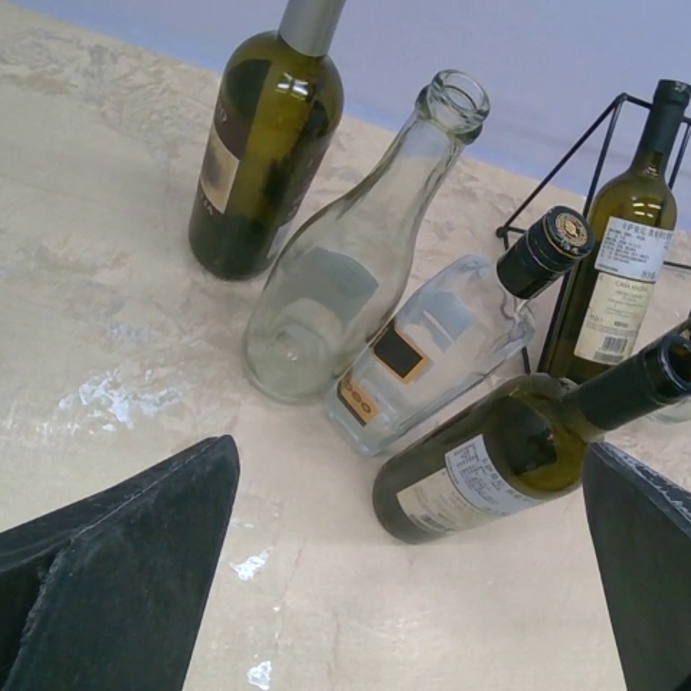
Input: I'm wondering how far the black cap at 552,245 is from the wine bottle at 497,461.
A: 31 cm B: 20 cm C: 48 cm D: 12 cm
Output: D
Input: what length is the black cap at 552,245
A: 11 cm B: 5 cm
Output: B
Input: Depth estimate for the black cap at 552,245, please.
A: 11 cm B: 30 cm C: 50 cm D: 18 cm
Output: B
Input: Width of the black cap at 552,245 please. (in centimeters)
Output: 3 cm
